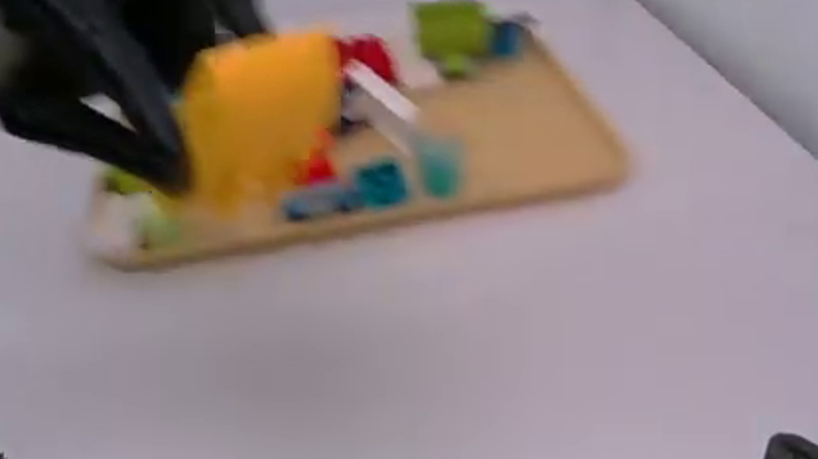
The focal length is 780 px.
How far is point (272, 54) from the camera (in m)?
0.17
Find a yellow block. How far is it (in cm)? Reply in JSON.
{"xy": [261, 93], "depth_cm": 16.4}
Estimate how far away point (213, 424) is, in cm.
40.4
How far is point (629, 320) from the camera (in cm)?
43.7
